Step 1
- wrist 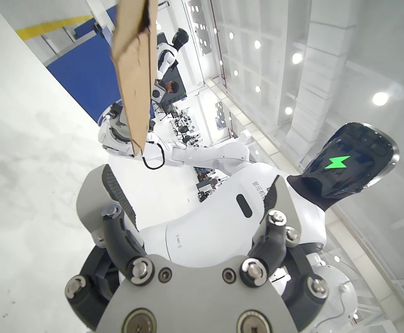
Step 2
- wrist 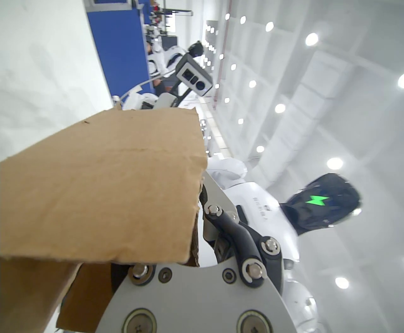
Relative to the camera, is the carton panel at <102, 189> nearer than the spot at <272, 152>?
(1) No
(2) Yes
2
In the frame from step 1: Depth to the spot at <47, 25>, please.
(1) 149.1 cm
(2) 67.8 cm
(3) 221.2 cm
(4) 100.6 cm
1
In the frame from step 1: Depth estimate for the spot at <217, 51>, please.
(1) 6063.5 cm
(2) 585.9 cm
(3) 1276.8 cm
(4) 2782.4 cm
2
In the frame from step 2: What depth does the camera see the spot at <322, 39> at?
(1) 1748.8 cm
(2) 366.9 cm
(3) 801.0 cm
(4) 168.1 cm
2
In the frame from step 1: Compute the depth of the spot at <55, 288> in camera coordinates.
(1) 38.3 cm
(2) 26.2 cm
2
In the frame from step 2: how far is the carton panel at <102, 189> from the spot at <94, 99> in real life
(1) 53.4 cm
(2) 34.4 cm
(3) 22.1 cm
1
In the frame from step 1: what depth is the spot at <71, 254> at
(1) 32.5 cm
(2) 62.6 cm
1
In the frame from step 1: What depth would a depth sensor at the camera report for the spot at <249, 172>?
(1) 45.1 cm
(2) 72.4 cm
1
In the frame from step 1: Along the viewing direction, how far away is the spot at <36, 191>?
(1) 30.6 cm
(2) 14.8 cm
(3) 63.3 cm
1
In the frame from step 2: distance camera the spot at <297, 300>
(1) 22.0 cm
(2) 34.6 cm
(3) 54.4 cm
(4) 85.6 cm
2
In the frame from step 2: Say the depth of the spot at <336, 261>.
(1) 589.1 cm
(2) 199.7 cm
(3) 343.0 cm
3
